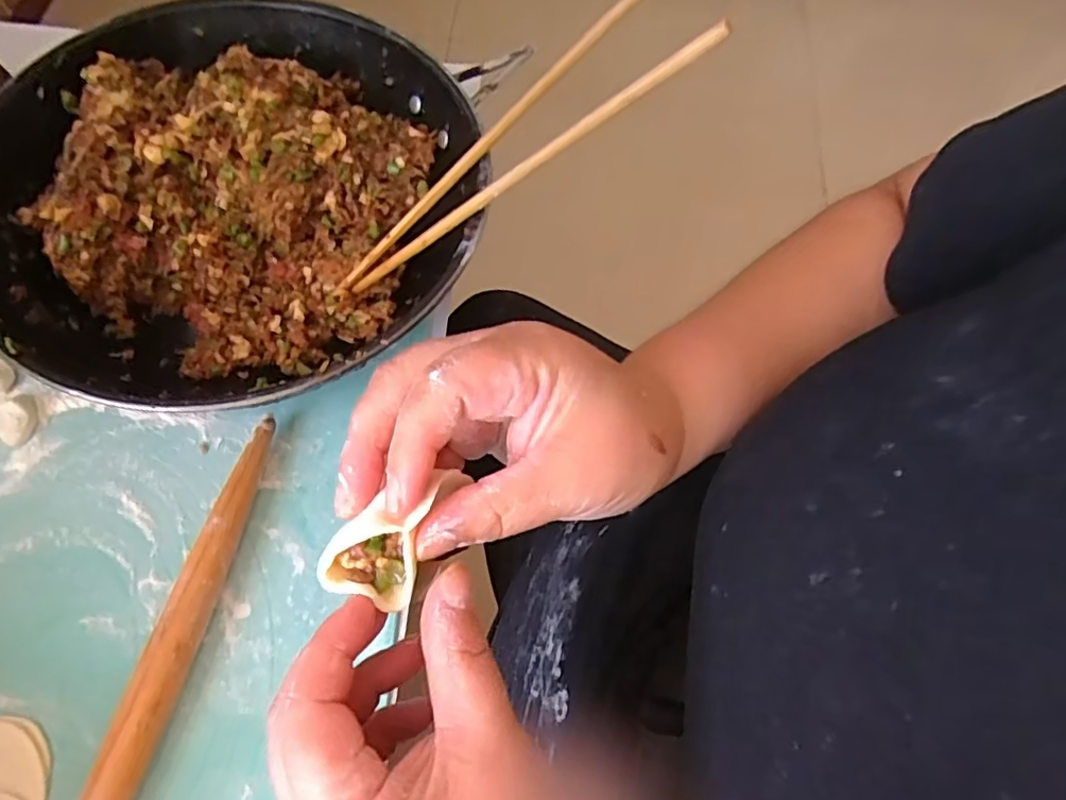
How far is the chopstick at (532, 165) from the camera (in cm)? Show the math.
Edges: (352, 290), (728, 27)
Real size ~ 25.2 cm
Apparent size = sqrt((728 - 352)**2 + (290 - 27)**2) = 459 px
Focal length ~ 620 px
Depth = focal length * real size / apparent size = 620 * 25.2 / 459 = 34.0 cm
